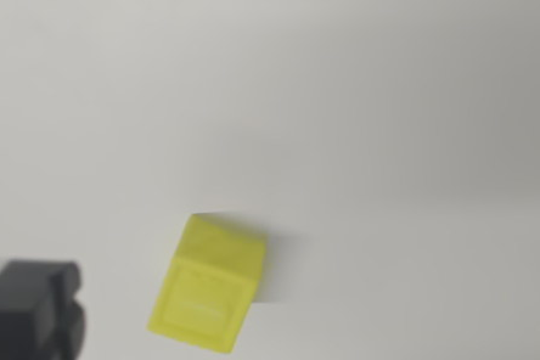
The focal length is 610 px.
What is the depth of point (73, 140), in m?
0.399
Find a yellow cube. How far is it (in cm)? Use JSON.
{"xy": [213, 277], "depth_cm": 37.4}
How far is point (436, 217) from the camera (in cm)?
42.2
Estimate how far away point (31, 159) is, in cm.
40.3
